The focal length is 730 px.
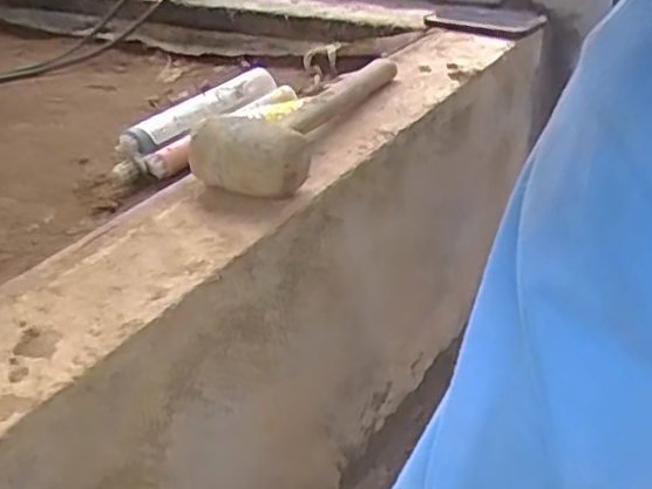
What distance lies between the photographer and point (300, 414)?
0.706m

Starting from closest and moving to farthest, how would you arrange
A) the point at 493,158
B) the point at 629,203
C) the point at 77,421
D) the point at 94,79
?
the point at 629,203
the point at 77,421
the point at 493,158
the point at 94,79

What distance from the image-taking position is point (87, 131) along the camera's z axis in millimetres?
1029

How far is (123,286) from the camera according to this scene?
52.5 centimetres

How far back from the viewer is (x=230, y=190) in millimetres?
625

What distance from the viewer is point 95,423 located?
0.467 metres

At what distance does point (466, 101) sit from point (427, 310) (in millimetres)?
265

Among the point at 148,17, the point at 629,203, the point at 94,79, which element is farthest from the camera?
the point at 148,17

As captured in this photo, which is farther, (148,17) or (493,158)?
(148,17)

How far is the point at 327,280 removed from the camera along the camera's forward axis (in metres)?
0.686

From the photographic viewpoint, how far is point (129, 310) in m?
0.497

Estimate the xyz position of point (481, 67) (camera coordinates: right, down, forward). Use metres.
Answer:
(0.199, -0.227, 0.928)

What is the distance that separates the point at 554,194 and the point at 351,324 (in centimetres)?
50.9

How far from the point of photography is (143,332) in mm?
484

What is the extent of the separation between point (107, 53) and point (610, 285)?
136.2 centimetres

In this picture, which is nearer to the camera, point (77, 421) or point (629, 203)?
point (629, 203)

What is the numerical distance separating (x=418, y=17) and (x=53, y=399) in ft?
2.957

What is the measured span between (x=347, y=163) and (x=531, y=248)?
430mm

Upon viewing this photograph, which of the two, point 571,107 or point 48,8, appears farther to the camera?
point 48,8

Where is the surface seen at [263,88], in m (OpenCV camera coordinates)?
(-0.087, -0.217, 1.006)

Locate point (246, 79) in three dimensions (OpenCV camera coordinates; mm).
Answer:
(-110, -231, 1006)

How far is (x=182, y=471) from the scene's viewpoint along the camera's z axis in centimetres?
56.3

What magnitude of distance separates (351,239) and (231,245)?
0.176 meters
